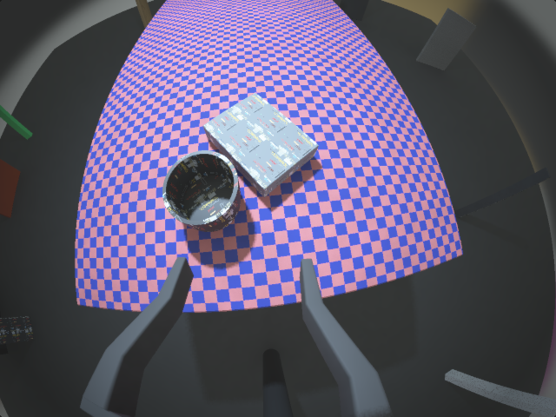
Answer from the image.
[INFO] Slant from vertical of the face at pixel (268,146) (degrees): 90°
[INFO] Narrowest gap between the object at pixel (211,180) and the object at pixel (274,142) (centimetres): 1.5 cm
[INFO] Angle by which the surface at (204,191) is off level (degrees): 0°
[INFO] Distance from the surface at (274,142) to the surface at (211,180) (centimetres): 10.8 cm
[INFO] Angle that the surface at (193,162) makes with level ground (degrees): 89°
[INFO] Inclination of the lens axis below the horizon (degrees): 73°
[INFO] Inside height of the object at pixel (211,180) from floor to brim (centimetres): 6.0 cm
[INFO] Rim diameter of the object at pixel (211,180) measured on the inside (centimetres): 8.7 cm
